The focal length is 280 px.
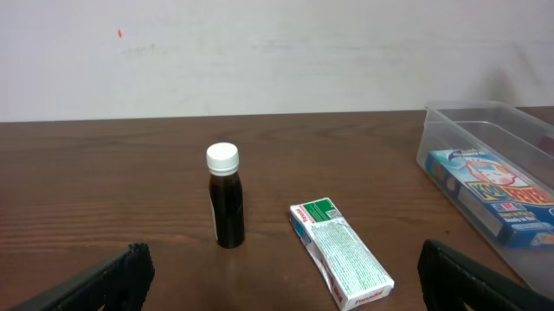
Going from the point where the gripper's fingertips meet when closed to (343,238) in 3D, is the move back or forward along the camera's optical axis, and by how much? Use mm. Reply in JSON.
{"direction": "forward", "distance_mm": 185}

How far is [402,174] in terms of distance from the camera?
43.2 centimetres

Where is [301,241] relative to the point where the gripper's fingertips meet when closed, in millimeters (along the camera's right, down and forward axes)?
(26, 63, 221)

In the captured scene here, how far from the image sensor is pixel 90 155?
1.533ft

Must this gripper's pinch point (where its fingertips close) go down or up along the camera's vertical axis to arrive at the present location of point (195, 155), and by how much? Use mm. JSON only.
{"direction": "up", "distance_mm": 35}

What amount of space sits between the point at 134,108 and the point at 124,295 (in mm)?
578

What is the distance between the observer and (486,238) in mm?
316

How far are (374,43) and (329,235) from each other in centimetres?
43.8

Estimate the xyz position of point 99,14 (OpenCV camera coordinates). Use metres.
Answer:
(-0.314, -0.249, 0.488)

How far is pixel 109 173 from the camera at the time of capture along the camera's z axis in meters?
0.424

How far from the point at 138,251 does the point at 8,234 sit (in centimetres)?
35.5

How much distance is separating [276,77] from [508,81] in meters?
0.535

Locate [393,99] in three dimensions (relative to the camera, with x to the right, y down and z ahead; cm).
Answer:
(25.8, -12.7, 63.2)

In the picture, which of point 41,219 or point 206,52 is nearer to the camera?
point 41,219

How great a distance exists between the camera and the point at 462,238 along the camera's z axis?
0.322m

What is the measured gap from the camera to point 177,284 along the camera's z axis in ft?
0.877

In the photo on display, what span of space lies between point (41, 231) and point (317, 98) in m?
0.507

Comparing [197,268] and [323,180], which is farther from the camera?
[323,180]

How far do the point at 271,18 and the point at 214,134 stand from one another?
0.241 meters

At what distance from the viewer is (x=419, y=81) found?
24.24 inches

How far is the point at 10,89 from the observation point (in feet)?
1.761

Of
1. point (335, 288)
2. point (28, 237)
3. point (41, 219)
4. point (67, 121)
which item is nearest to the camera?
point (335, 288)

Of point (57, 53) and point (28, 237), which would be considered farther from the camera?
point (57, 53)

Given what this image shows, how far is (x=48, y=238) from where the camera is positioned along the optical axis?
0.314 metres

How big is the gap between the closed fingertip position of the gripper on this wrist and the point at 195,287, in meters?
0.209

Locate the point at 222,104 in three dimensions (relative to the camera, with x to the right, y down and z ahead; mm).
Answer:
(-121, -108, 597)

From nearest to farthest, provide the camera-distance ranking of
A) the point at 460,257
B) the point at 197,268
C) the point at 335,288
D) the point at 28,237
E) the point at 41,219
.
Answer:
the point at 460,257, the point at 335,288, the point at 197,268, the point at 28,237, the point at 41,219
